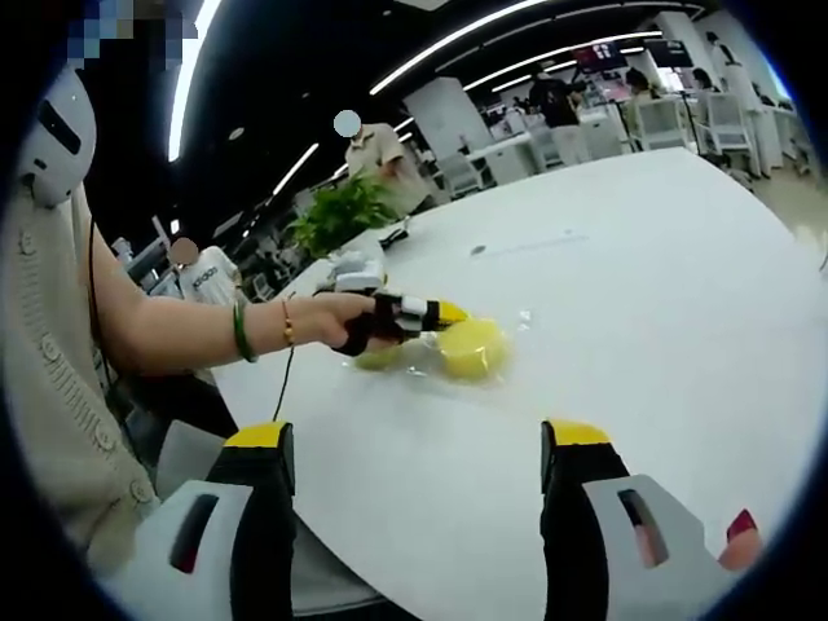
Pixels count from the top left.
Prompt: Would you mind estimating how wide the rounder yellow block at x=472, y=346 is, in mm? Leave out the unit.
Response: 75

Prompt: Which object, the potted plant at x=352, y=207 or the rounder yellow block at x=472, y=346, has more distance to the camera?
Response: potted plant

